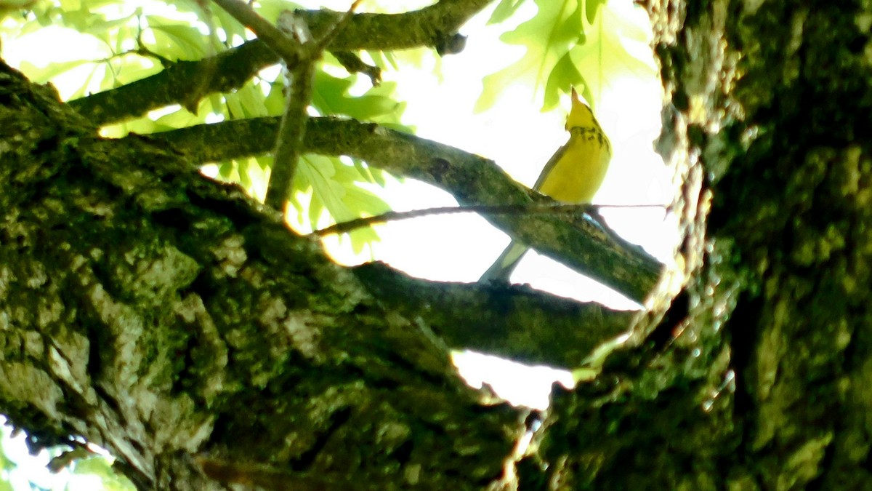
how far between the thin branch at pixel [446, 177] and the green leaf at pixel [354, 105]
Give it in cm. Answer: Looks like 19.6 centimetres.
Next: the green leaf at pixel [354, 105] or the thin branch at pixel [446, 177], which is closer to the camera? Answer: The nearer one is the thin branch.
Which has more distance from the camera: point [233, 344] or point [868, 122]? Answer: That would be point [233, 344].
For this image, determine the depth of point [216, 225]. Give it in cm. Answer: It's roughly 61.5 centimetres from the lens.
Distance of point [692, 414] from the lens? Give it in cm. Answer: Close to 49.4 centimetres.
